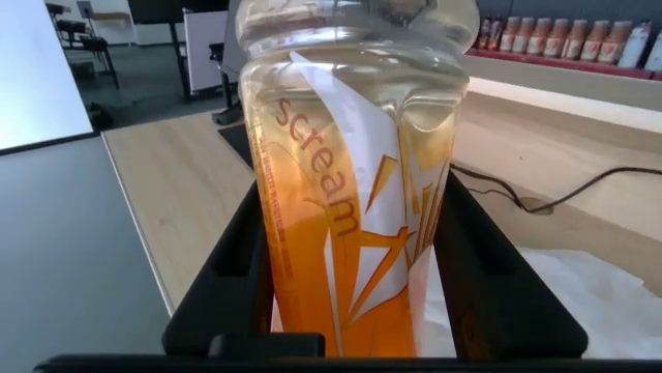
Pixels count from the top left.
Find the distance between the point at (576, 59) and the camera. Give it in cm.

151.6 cm

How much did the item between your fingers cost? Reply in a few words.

Can't tell from the photo.

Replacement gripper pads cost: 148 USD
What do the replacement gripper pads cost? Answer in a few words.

148 USD

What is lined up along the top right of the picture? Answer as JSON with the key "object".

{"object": "a row of bottles"}

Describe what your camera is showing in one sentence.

A clear and orange container labelled "scream" is held between black gripper fingers, with a wooden surface, a dark cable, white crumpled material and a row of bottles in the background.

